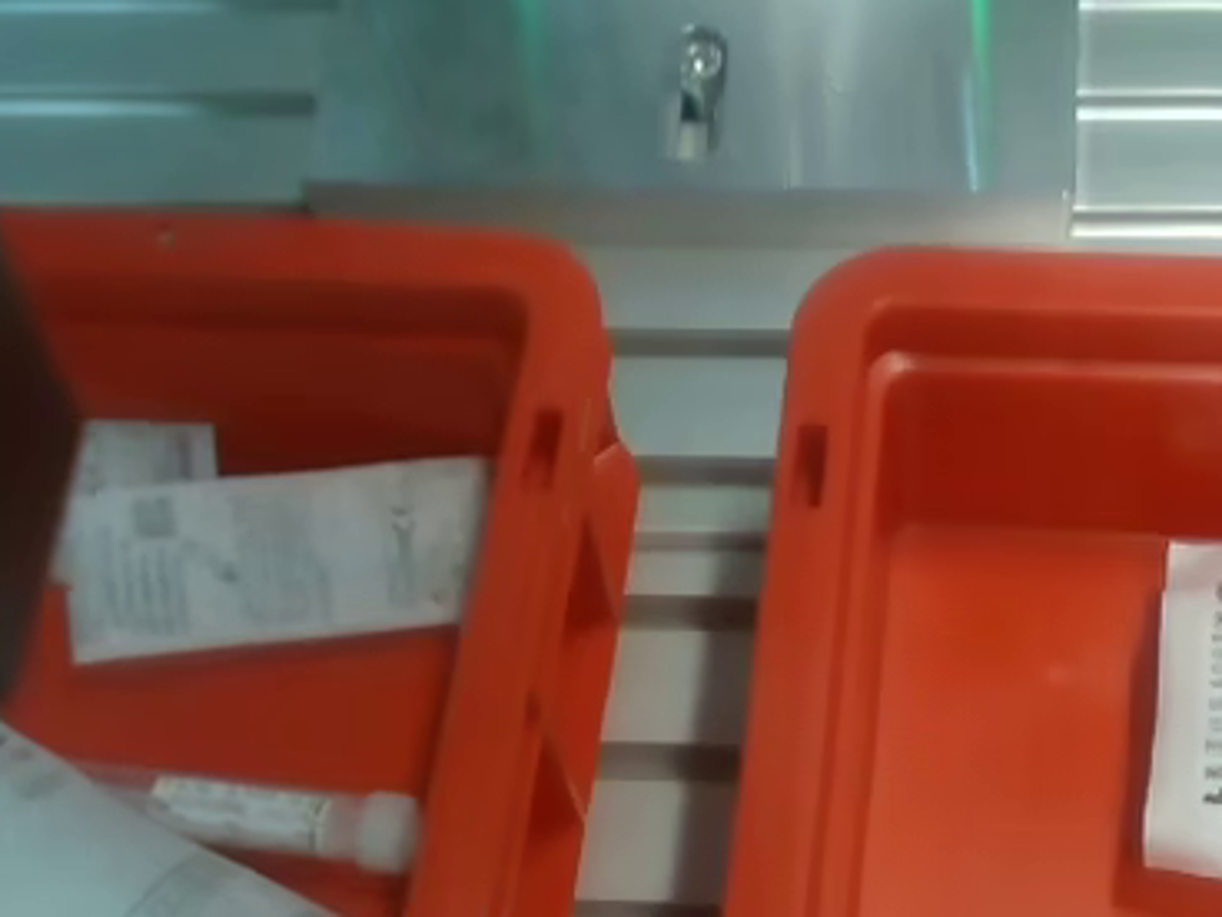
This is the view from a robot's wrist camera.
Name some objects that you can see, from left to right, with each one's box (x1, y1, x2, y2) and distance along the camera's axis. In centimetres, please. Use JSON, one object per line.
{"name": "white Fuhrmann packet", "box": [63, 458, 488, 661], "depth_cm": 47.4}
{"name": "white Fuhrmann packet", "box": [70, 422, 216, 498], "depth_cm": 48.4}
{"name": "clear plastic tube", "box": [83, 764, 422, 874], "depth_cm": 44.6}

